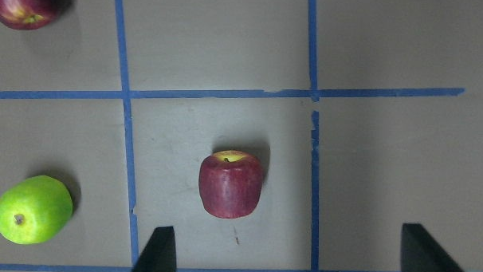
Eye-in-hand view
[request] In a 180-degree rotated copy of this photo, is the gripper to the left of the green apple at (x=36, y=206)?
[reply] yes
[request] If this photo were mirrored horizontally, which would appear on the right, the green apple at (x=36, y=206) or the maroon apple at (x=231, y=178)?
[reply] the green apple
